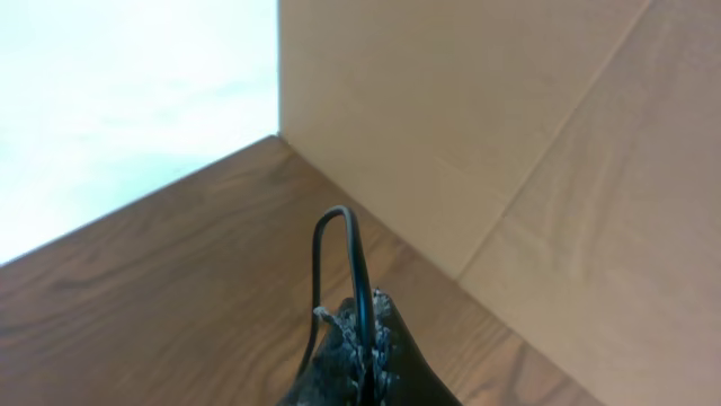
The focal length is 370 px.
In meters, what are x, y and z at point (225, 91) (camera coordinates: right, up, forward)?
(-0.204, 0.170, 0.567)

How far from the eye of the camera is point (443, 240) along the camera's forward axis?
0.52 meters

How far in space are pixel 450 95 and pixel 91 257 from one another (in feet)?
1.65

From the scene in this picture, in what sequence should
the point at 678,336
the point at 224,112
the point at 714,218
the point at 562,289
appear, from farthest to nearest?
the point at 224,112
the point at 562,289
the point at 678,336
the point at 714,218

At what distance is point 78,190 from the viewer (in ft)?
1.57

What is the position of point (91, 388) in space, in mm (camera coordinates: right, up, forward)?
(-284, -201, 388)

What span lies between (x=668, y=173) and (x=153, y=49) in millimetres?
556

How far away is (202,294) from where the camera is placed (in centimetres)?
47.5

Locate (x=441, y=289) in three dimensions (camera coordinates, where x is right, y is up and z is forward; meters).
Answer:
(0.122, -0.128, 0.531)

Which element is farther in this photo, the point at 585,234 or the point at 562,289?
the point at 562,289

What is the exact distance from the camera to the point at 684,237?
310mm

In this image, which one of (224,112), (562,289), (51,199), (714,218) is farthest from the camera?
(224,112)

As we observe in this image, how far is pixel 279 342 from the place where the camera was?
0.45m

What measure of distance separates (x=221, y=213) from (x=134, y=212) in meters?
0.12

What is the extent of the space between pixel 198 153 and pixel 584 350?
61.1 cm

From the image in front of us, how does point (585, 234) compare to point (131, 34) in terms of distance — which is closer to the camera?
point (585, 234)

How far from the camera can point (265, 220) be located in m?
0.57

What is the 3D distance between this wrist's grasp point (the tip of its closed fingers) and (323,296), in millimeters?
416

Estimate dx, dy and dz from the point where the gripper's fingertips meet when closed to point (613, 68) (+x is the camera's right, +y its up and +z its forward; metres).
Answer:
(0.205, 0.141, 0.195)

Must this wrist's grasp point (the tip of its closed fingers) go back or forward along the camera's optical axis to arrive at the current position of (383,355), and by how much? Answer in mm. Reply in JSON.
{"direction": "back", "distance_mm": 24}

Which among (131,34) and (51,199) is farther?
(51,199)

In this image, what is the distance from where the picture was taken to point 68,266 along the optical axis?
0.47 meters

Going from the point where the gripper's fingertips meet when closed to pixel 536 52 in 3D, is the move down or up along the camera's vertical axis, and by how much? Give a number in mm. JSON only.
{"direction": "up", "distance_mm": 167}

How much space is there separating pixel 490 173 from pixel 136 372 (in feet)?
1.49

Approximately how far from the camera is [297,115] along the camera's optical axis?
2.058 ft

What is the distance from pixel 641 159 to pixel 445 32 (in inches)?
8.45

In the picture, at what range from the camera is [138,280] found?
18.68 inches
